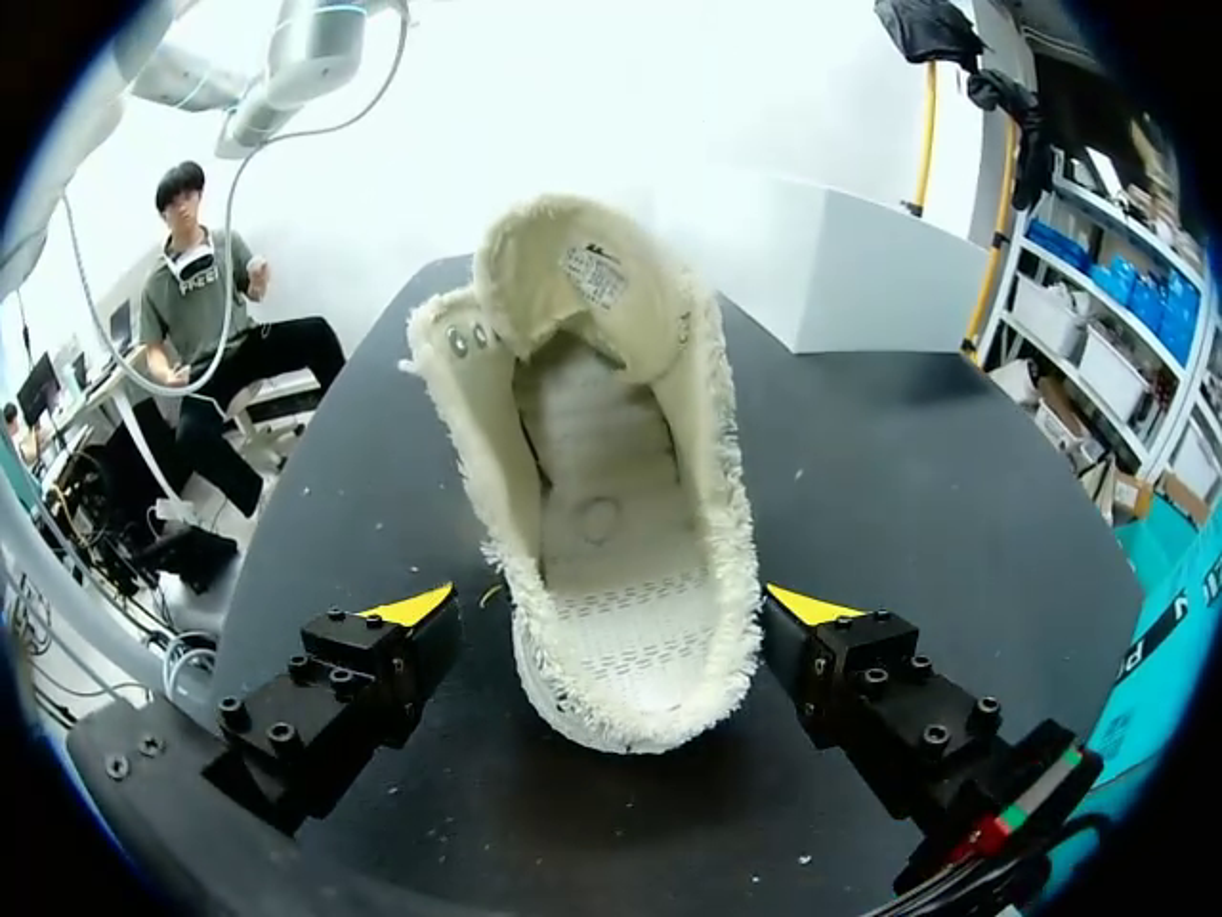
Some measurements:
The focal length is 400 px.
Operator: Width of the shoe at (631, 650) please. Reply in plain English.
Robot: 7.6 cm, roughly.
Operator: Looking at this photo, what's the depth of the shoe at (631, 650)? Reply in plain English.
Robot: 12.2 cm from the camera.
